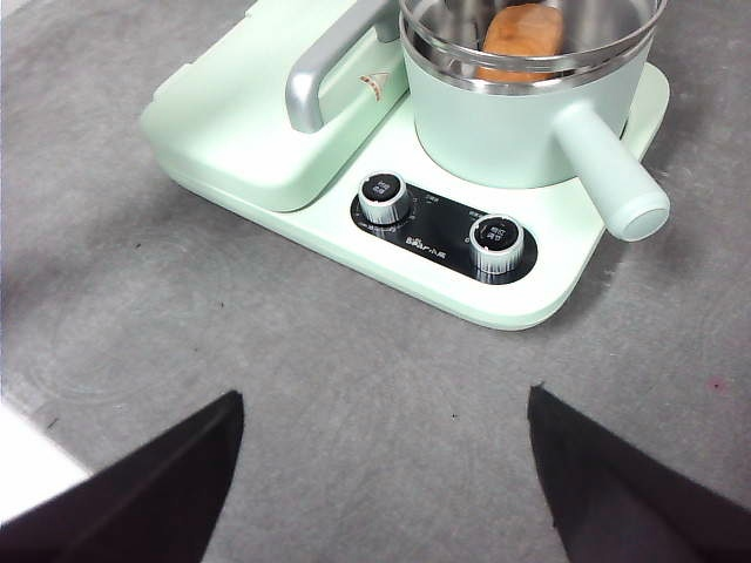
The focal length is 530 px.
To reach the small mint-green steamer seen at column 503, row 130, the hand has to go right.
The lateral and vertical move bringing the gripper in line with the orange-brown potato seen at column 521, row 26 is 0.083 m to the right and 0.099 m up.
As far as I can tell, the orange-brown potato seen at column 521, row 26 is 0.324 m from the camera.
Depth-wise, along the approach, the small mint-green steamer seen at column 503, row 130 lies in front of the fingers by 0.228 m.
